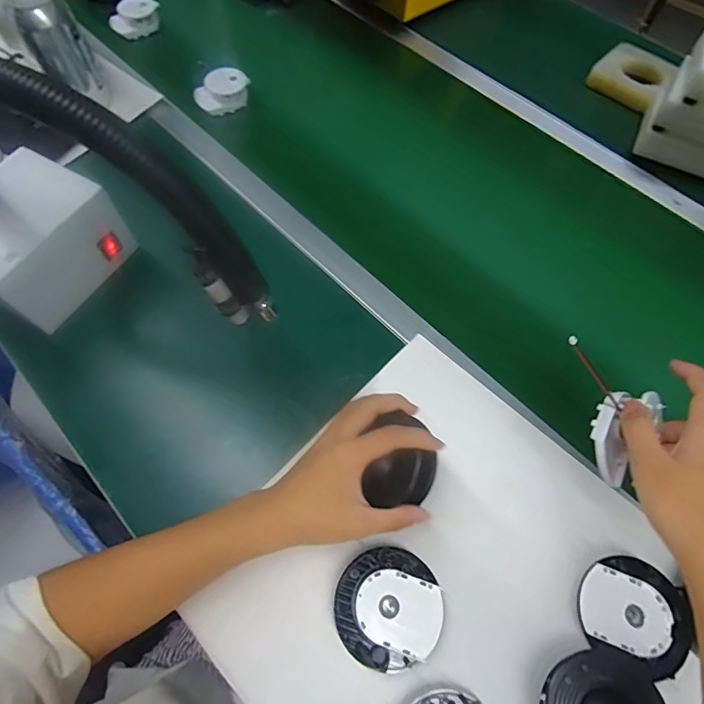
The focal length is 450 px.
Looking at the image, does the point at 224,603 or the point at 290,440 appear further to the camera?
the point at 290,440

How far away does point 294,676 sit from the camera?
0.400 metres

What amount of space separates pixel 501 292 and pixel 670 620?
0.669 meters

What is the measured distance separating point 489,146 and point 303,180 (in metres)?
0.377

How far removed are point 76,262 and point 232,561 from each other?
0.385m

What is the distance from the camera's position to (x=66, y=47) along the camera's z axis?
0.628 meters

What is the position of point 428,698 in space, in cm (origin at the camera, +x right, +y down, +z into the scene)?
(6.4, 29.1, 37.4)

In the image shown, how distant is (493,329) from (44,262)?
80.1cm

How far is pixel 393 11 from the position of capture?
80.7cm

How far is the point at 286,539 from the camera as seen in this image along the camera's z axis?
1.167 feet

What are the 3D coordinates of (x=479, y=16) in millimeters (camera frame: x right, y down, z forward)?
(237, -622, 828)

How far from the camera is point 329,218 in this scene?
899 millimetres

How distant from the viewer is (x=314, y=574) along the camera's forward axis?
1.406 ft

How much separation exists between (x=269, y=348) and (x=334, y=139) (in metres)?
0.562

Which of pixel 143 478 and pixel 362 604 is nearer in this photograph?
pixel 362 604

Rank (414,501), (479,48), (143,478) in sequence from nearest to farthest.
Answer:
(414,501), (143,478), (479,48)

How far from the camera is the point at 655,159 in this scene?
2.226ft

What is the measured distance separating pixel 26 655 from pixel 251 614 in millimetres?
168

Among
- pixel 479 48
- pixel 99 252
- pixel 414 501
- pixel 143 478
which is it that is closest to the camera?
pixel 414 501

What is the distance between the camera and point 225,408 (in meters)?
0.503

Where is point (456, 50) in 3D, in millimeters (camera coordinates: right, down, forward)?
(198, -568, 842)

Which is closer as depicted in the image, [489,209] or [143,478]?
[143,478]

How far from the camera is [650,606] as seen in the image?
40.1 centimetres
